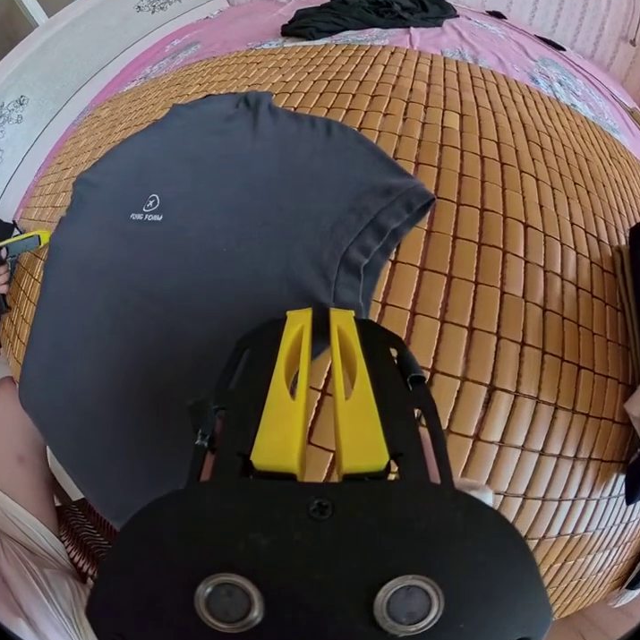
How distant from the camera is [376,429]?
6.7 cm

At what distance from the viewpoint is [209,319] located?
20.5 cm

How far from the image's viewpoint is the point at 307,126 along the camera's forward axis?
0.242 m

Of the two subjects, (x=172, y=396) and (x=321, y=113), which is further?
(x=321, y=113)

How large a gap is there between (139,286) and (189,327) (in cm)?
8.6

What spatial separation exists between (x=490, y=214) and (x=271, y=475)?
0.260m

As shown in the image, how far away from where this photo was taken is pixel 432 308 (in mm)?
185

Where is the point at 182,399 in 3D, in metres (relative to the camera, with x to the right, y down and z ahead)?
(-0.117, 0.068, 0.190)

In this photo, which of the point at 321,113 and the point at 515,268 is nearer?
the point at 515,268

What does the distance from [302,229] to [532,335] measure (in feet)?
0.717

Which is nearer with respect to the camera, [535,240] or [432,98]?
[535,240]

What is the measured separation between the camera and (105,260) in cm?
24.2

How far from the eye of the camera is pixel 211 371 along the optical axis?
0.636 ft

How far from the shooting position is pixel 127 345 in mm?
209

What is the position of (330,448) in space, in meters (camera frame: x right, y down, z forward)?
(0.008, 0.094, 0.172)

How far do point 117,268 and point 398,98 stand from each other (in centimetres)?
41.2

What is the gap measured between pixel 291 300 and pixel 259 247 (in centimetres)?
6.0

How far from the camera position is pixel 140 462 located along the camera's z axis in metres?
0.180

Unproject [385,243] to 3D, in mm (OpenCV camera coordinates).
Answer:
(55, -65, 203)

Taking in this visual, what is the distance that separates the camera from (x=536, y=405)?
151mm

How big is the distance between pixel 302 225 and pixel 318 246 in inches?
1.06
